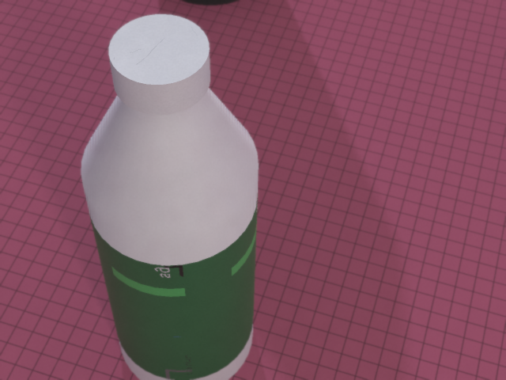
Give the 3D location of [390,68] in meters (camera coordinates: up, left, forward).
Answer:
(0.071, -0.080, 0.508)

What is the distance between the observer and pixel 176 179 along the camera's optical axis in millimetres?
276

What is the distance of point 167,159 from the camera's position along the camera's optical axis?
27.2cm

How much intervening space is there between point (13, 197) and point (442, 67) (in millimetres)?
253

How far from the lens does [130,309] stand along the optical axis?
33.4 cm

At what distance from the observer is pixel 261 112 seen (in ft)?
1.592

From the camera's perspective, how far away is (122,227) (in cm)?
28.7

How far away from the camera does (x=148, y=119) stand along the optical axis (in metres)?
0.266

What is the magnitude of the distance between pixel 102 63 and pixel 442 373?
10.21 inches

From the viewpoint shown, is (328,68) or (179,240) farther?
(328,68)

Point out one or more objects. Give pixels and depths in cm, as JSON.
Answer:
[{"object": "bottle", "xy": [173, 207], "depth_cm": 28.0}]

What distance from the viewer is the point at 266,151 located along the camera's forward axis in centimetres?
46.8

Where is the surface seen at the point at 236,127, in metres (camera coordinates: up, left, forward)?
(0.021, 0.006, 0.293)

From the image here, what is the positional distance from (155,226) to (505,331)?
7.91 inches

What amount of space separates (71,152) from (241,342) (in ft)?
0.512

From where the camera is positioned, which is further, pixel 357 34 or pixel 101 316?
pixel 357 34

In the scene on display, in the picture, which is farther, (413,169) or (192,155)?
(413,169)

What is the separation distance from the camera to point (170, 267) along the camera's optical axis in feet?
0.984
